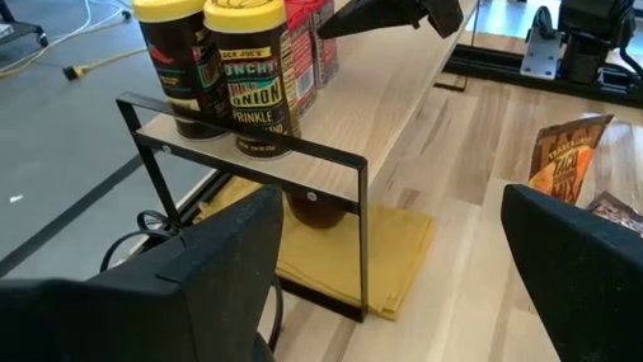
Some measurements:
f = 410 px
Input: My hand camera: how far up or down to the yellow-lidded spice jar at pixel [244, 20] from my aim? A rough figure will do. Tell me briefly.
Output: 38 mm up in the tool frame.
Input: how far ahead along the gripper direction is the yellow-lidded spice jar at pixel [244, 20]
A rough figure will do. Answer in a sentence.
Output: The yellow-lidded spice jar at pixel [244, 20] is 151 mm ahead.
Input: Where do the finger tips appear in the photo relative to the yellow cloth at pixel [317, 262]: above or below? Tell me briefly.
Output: In the photo, the finger tips are above the yellow cloth at pixel [317, 262].
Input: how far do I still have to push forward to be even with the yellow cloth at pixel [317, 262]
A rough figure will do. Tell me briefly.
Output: Estimated 232 mm.
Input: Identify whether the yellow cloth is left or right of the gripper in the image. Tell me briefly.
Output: Left!
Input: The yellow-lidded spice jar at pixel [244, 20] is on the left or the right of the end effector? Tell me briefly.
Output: Easy: left.
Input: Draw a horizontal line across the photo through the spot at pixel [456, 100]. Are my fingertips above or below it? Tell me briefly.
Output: The fingertips appear below the spot at pixel [456, 100] in the photo.
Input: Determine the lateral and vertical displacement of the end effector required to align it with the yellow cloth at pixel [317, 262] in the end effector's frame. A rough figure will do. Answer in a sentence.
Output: To center the yellow cloth at pixel [317, 262] on the tool axis, the gripper moves 41 mm left and 190 mm down.
